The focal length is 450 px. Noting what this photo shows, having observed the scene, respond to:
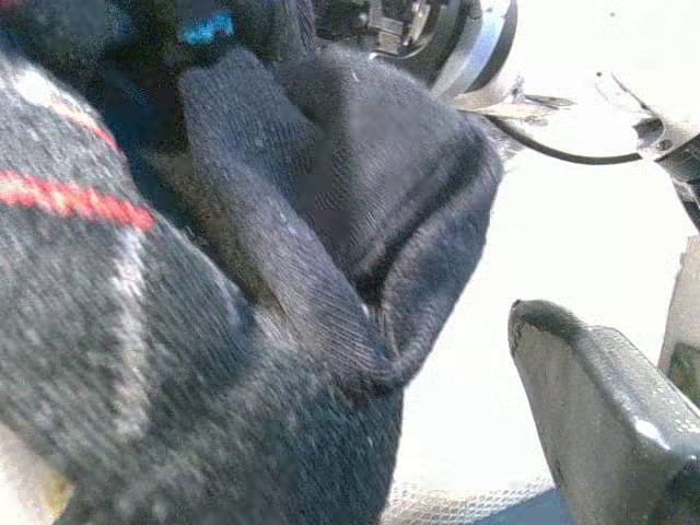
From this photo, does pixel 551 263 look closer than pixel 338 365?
No

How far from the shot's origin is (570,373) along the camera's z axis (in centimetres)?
7.3

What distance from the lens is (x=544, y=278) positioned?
31.2 centimetres

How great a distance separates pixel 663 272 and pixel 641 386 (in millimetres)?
345

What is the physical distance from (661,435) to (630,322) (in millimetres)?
347

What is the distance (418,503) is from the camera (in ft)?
1.061

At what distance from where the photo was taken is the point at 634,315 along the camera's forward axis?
34.9 cm

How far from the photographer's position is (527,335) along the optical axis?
0.293 ft

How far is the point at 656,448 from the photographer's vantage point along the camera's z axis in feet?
0.179

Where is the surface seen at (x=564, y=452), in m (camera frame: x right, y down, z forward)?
(0.035, 0.031, 0.073)

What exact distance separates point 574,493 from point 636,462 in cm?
1.7

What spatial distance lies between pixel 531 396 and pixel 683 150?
0.176 metres

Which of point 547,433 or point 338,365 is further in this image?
point 547,433

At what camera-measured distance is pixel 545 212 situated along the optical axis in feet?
0.979

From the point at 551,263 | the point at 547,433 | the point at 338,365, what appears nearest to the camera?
the point at 338,365

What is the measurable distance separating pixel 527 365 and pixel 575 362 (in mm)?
19

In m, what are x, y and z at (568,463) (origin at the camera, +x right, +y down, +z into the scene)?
(0.035, 0.033, 0.072)

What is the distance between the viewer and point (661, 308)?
1.161ft

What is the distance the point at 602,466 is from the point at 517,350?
0.031m

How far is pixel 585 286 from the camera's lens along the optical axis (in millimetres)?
326

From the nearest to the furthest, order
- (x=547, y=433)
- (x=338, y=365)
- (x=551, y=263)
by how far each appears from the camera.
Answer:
1. (x=338, y=365)
2. (x=547, y=433)
3. (x=551, y=263)

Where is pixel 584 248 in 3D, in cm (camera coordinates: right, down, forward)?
(16.5, -1.2, 31.6)
